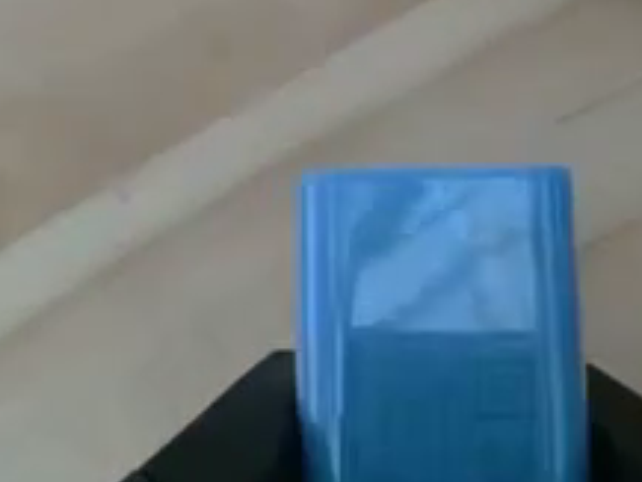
[request] What's the range from the camera to point (244, 347)?
[reply] 143 mm.
[request] depth check: point (371, 104) vs point (235, 450), which is farther
[reply] Point (371, 104).
[request] is point (616, 131) more distant from the lens than point (300, 317)
True or false?
[reply] True.
[request] Nearer to camera: point (480, 297), or point (96, 217)?
[reply] Point (480, 297).
[request] How far apart, point to point, are point (244, 347) and point (480, 297)?
[reply] 64 mm.
